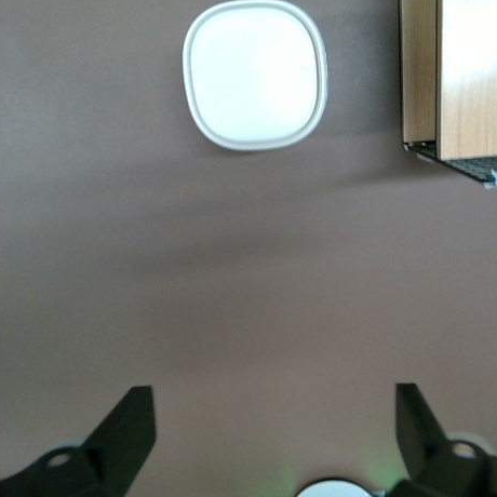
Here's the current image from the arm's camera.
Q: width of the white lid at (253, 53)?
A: Approximately 0.129 m
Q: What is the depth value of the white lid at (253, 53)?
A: Approximately 0.374 m
